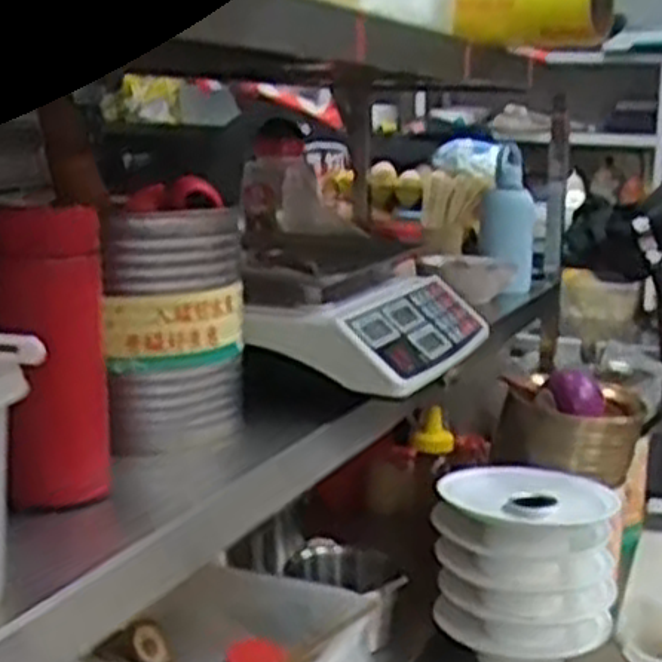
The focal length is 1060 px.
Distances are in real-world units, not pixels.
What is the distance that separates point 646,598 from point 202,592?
49.6cm

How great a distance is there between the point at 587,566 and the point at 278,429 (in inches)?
20.27

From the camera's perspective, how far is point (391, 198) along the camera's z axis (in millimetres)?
1866

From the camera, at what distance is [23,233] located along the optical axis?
0.646 m

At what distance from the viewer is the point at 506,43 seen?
1283 millimetres

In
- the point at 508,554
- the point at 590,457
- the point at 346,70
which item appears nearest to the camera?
the point at 508,554

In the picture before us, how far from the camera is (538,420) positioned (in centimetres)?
130.6

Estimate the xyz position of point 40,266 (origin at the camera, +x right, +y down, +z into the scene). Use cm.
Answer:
(-17.4, -3.8, 65.0)

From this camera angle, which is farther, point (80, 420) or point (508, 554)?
point (508, 554)

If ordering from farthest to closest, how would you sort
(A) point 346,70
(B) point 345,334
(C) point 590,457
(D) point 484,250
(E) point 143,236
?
(A) point 346,70, (D) point 484,250, (C) point 590,457, (B) point 345,334, (E) point 143,236

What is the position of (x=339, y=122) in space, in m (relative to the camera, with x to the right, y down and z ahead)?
(0.014, -0.343, 1.761)

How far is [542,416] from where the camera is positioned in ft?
4.244

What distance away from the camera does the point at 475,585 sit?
117.7 cm

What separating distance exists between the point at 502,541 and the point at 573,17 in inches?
23.13

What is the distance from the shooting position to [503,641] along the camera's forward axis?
3.883 feet

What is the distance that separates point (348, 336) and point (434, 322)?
17.3 centimetres

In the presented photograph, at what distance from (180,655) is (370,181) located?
3.308 feet

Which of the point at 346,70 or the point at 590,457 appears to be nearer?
the point at 590,457

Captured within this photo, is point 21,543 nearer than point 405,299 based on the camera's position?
Yes

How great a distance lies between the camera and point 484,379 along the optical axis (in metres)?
1.841

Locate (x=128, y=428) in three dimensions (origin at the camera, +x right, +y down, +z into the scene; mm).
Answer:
(-148, 71, 784)

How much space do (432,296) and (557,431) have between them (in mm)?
293

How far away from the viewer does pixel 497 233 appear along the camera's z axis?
5.069 feet
